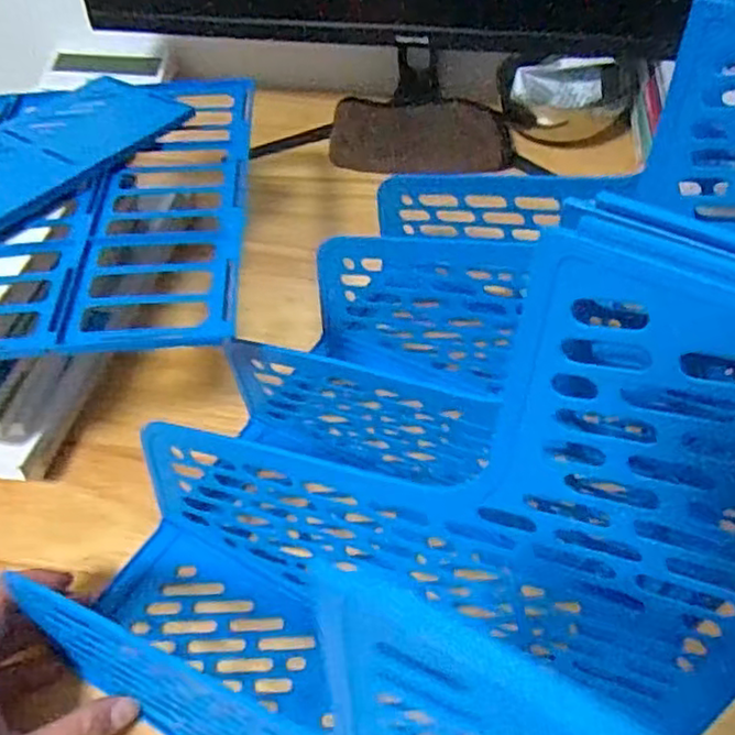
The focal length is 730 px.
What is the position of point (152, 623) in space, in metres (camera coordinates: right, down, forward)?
(-0.106, 0.126, 0.361)

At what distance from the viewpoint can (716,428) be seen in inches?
7.08

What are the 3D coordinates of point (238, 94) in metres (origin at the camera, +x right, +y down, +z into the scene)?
(-0.086, -0.182, 0.487)

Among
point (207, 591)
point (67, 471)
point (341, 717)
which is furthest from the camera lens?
point (67, 471)

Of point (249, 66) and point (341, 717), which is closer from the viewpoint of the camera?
point (341, 717)

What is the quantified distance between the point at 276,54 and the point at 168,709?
0.579 meters

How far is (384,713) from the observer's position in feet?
1.089

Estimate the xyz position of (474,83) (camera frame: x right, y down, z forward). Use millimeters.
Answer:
(97, -257, 662)

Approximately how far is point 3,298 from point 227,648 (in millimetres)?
204

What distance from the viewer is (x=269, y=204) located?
1.912 feet

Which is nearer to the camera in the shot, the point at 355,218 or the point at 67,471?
the point at 67,471

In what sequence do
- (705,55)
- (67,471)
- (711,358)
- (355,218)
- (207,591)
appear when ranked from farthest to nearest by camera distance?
(355,218) → (67,471) → (207,591) → (705,55) → (711,358)

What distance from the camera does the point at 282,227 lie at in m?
0.567

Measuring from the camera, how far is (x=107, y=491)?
1.374 feet

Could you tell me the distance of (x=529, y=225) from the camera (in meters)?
0.427

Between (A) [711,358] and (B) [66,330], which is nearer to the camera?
(A) [711,358]

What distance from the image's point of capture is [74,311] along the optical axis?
1.149 feet

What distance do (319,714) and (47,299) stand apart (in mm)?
233

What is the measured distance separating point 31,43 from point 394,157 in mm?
2346

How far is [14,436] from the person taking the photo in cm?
40.1

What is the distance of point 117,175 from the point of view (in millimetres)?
419

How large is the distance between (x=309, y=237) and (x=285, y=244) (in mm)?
20

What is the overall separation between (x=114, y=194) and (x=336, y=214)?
202 mm
